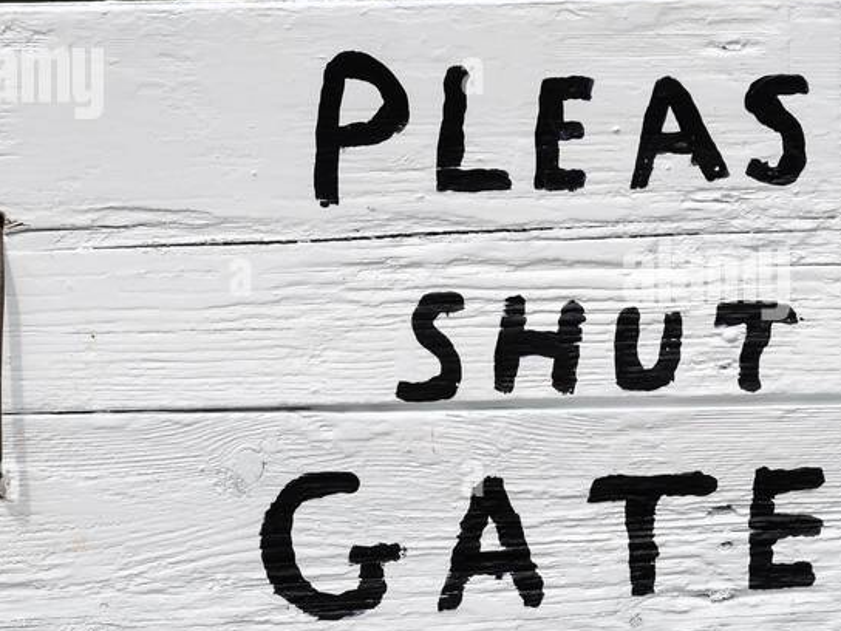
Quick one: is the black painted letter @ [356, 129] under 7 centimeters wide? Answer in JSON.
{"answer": true}

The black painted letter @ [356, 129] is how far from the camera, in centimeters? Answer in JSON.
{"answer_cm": 104.0}

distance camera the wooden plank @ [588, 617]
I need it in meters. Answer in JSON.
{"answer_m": 1.060}

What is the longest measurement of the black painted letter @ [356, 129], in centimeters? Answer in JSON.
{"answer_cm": 6.3}

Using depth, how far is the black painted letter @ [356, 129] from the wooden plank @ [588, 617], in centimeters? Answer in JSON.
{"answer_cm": 21.7}

